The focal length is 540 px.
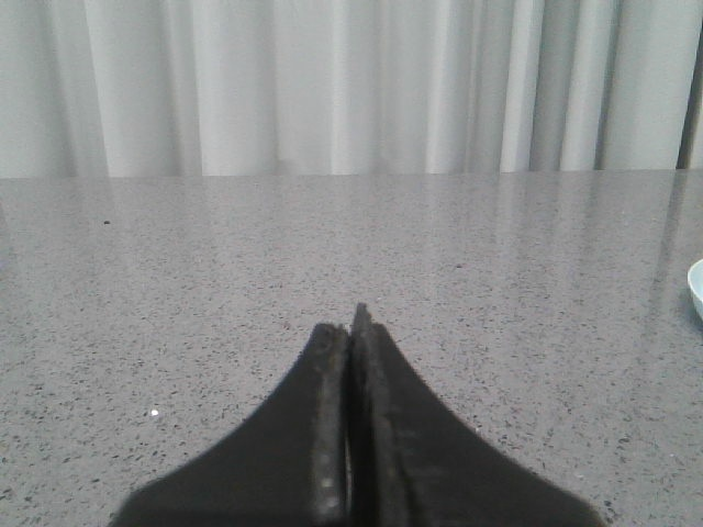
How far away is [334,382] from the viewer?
3.54 inches

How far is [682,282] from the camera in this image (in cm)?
39.5

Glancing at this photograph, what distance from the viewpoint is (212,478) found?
6.2 centimetres

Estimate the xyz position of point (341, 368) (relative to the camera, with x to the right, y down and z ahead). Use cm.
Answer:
(-0.2, 2.3, 9.7)

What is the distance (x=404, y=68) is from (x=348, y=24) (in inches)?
3.65

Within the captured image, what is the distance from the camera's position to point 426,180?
0.714 m

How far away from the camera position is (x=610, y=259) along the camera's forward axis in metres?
0.438

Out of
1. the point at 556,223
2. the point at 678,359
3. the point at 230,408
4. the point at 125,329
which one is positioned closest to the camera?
the point at 230,408

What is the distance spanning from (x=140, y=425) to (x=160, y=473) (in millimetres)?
37

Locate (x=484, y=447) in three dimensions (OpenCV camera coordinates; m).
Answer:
(0.018, 0.028, 0.072)

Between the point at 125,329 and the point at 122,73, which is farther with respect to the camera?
the point at 122,73

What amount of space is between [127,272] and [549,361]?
1.039 feet

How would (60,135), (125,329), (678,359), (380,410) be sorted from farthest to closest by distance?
(60,135)
(125,329)
(678,359)
(380,410)

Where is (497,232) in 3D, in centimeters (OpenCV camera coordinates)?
(13.6, -0.7, 50.7)

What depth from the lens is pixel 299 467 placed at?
6.5 centimetres

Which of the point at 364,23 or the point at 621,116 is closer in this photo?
the point at 364,23

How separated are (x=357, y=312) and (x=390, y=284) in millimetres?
266

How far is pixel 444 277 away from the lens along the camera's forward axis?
0.409 meters

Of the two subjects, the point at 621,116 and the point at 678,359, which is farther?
the point at 621,116

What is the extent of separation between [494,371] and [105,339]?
22.9cm

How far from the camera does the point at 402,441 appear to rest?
7.2 centimetres

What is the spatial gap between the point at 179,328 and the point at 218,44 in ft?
1.495

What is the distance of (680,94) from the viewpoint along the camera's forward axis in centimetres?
71.9
